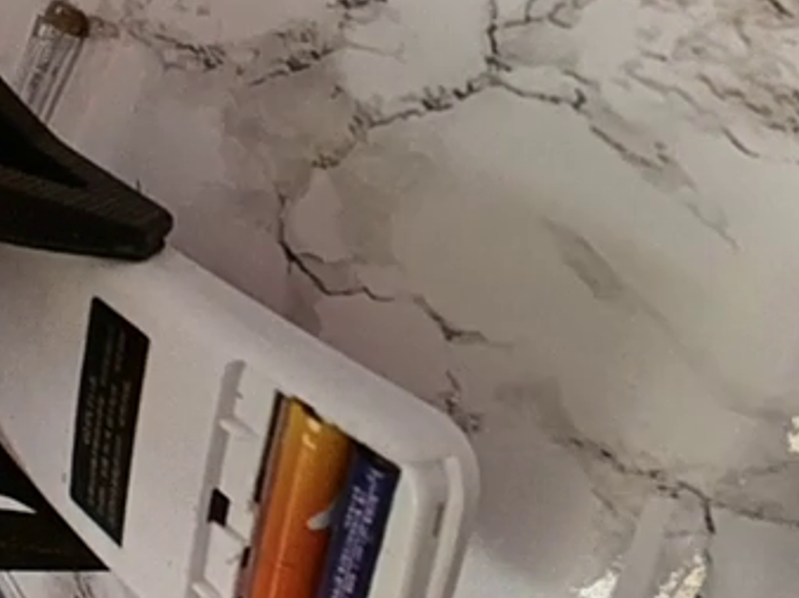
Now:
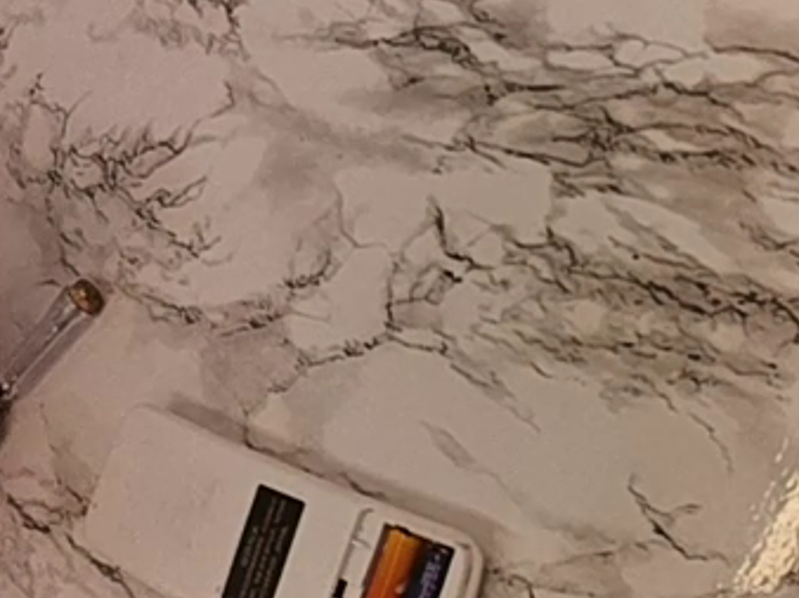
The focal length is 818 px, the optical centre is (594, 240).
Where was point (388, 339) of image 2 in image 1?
[491, 83]
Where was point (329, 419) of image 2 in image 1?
[399, 211]
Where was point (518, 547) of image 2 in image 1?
[690, 438]
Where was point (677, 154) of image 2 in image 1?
out of view
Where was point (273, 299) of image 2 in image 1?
[320, 26]
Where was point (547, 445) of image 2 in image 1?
[747, 273]
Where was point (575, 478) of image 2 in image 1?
[792, 333]
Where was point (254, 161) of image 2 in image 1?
out of view
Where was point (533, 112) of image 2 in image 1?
out of view
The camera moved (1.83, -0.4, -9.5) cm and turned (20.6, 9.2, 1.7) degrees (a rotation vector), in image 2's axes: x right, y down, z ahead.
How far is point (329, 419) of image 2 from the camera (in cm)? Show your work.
Match in image 1: (399, 211)
Lens distortion: too large to triangulate
Depth ~ 23.9 cm
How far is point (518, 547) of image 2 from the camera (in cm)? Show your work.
Match in image 1: (690, 438)
Lens distortion: too large to triangulate
Depth ~ 21.1 cm
